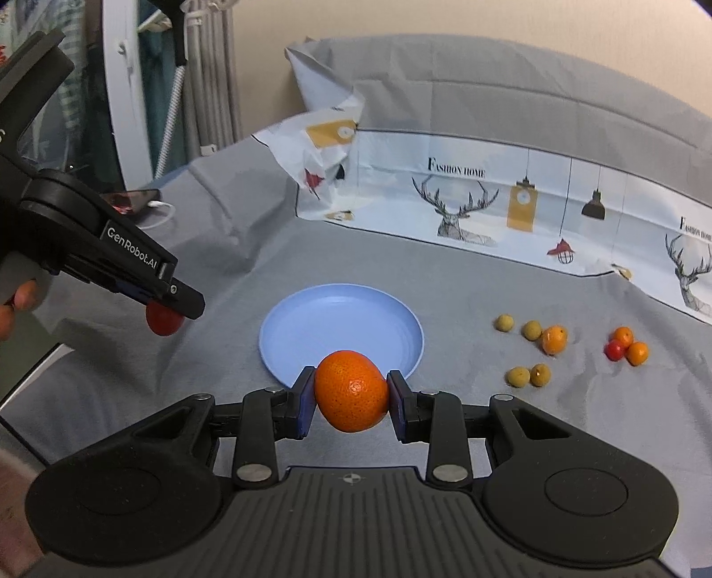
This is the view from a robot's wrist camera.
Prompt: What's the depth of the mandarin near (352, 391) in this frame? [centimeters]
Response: 11.5

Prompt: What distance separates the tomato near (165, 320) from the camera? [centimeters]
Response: 19.1

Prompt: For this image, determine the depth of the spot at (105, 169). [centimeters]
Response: 115.3

